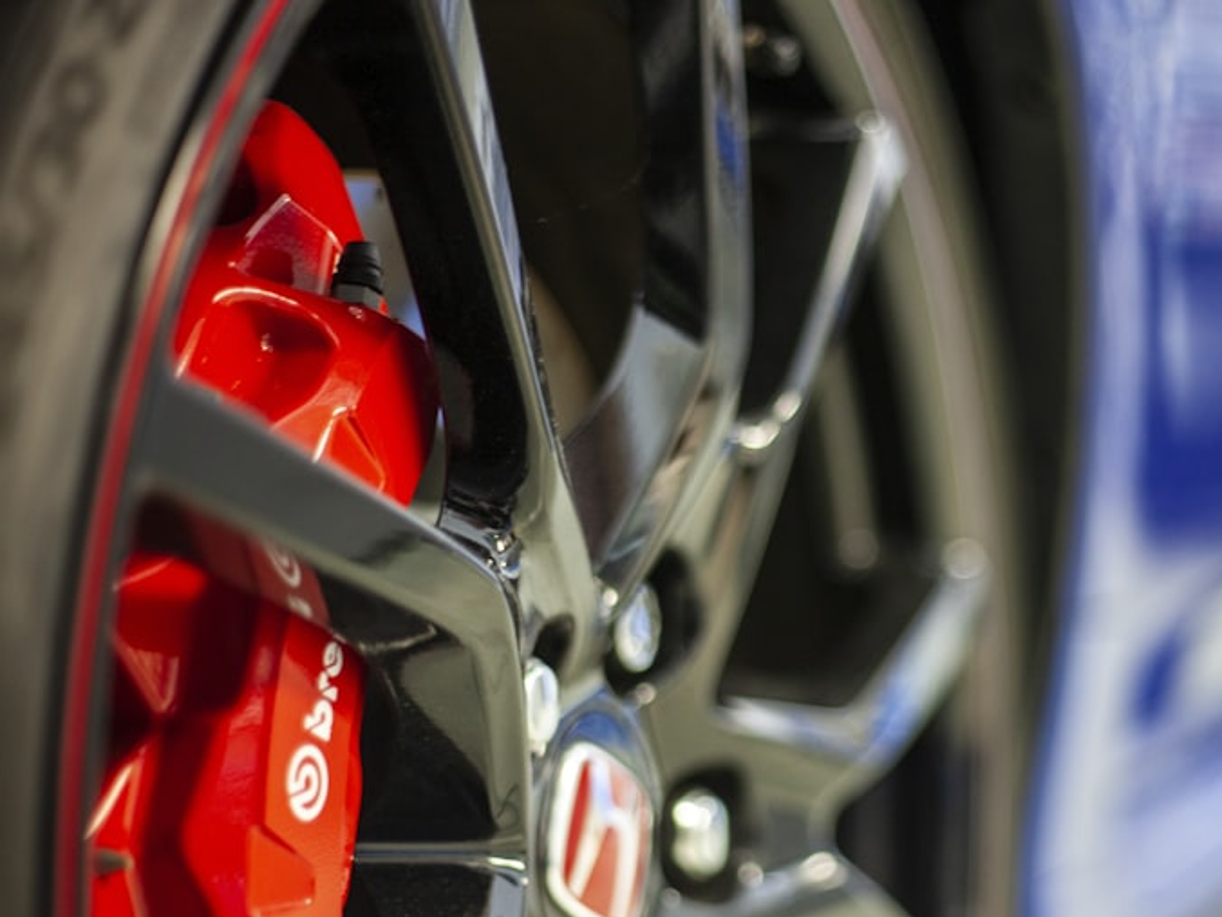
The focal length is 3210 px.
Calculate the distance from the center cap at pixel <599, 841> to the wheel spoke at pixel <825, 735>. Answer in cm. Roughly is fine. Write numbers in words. Sixteen centimetres
